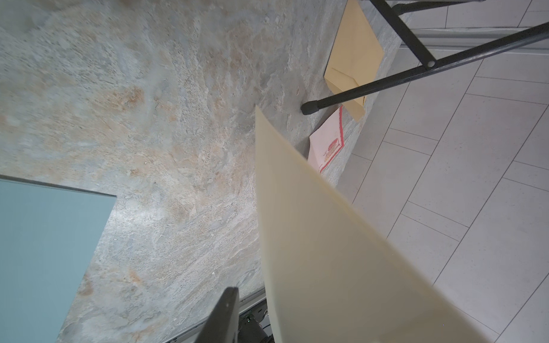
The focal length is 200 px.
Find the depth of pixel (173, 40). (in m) 0.163 metres.
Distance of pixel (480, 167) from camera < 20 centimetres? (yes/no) No.
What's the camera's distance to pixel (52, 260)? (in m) 0.150 metres.
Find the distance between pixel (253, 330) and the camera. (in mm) 434 millimetres.
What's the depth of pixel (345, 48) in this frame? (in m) 0.356 metres.
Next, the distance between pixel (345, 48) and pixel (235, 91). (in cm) 23.8 centimetres.
